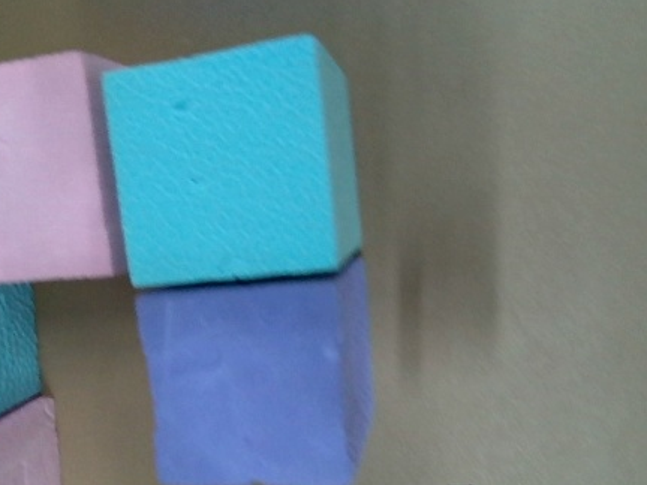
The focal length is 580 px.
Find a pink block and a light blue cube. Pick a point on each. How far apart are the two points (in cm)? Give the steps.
Pink block: at (11, 145), depth ≈ 16.3 cm
Light blue cube: at (234, 162), depth ≈ 15.0 cm
Offset in the image plane ≈ 6.6 cm
Depth offset = 16.3 - 15.0 = 1.3 cm
Straight-line distance = sqrt(offset in the image plane^2 + depth offset^2) = sqrt(6.6^2 + 1.3^2) = 6.7 cm
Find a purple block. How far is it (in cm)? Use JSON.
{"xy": [261, 370], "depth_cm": 16.0}
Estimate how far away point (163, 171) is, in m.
0.15
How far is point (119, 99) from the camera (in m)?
0.15
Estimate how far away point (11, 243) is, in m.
0.17
